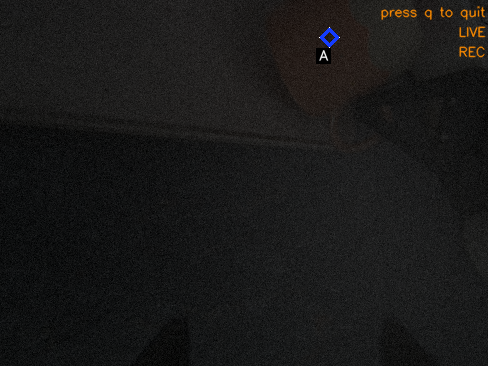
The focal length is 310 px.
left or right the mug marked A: Right
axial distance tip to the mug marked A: 0.155m
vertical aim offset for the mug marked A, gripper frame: Up 0.058m
